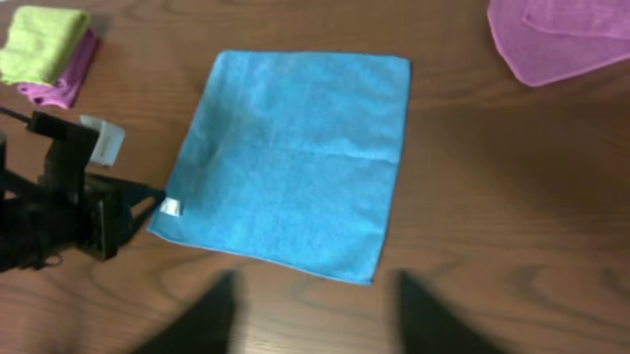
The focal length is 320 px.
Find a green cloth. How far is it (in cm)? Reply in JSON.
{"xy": [46, 29], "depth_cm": 53.6}
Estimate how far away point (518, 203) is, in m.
0.34
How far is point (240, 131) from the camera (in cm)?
44.8
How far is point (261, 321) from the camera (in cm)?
36.5
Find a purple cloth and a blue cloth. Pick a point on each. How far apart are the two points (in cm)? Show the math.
Purple cloth: at (57, 94), depth ≈ 53.6 cm
Blue cloth: at (283, 181), depth ≈ 41.0 cm
Gap in the image plane ≈ 42.0 cm
Depth gap = 53.6 − 41.0 = 12.6 cm
Total distance = √(gap in the image plane² + depth gap²) = √(42.0² + 12.6²) = 43.8 cm
